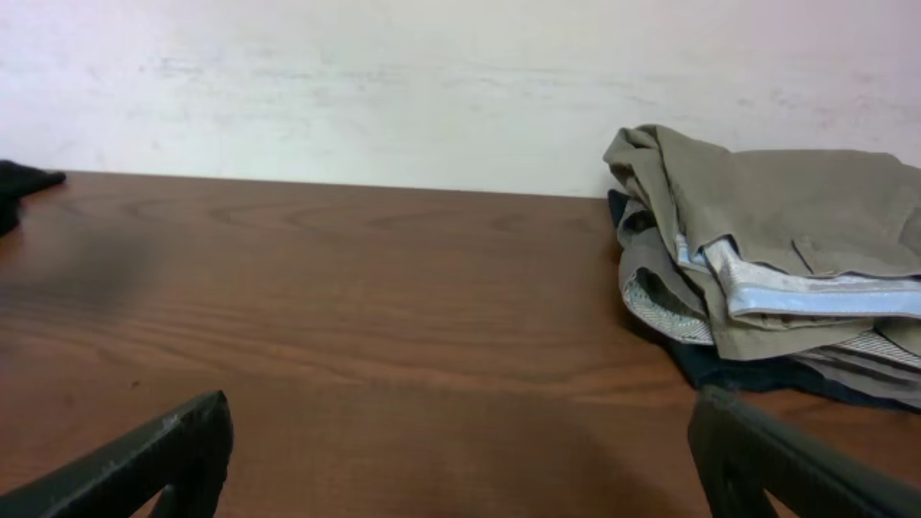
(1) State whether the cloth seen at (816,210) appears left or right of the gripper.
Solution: Right.
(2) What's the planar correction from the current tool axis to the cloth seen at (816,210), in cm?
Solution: 30.1 cm to the right / 5.5 cm down.
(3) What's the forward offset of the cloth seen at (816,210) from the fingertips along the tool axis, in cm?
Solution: About 30.0 cm.
